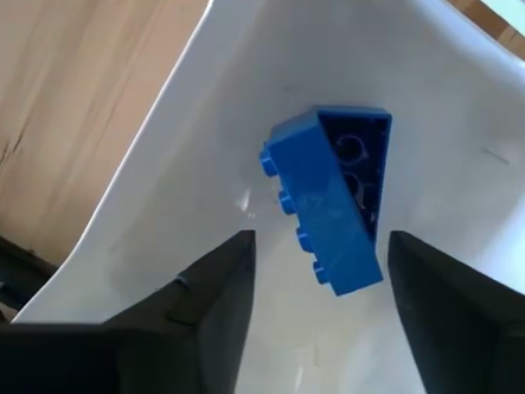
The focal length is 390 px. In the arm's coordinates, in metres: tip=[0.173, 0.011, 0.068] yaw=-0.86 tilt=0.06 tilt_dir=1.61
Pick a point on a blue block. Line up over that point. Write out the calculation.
Blue block: at (326, 148)
Spot straight below the gripper: (325, 214)
Error right in the image ~ 0.000 m
Error up in the image ~ 0.023 m
Image right, in the arm's axes = (cos(yaw), sin(yaw)) = (cos(-0.86), sin(-0.86)) = (0.652, -0.758)
Image up, in the arm's axes = (-sin(yaw), cos(yaw)) = (0.758, 0.652)
Move = error right * image right + error up * image up = 0.000 * (0.652, -0.758) + 0.023 * (0.758, 0.652) = (0.017, 0.015) m
Goal = tip + move = (0.173, 0.011) + (0.017, 0.015) = (0.190, 0.026) m
Distance to move = sqrt(0.017**2 + 0.015**2) = 0.023 m
Lined up before the move (within 0.02 m)? 0.023 >= 0.02, so no
